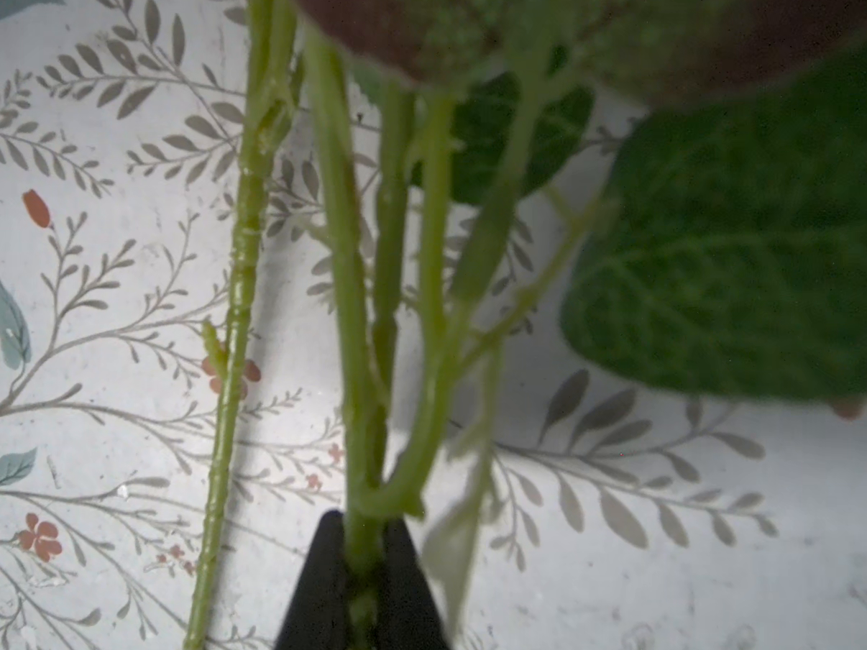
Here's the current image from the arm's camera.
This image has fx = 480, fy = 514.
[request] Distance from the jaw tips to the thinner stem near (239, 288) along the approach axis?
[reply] Looks like 3.7 cm.
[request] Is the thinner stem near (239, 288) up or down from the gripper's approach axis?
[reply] In the end effector's frame, pointing straight at the thinner stem near (239, 288) requires the gripper to move up.
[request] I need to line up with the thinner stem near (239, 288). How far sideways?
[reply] For the thinner stem near (239, 288): 3.1 cm to the left.
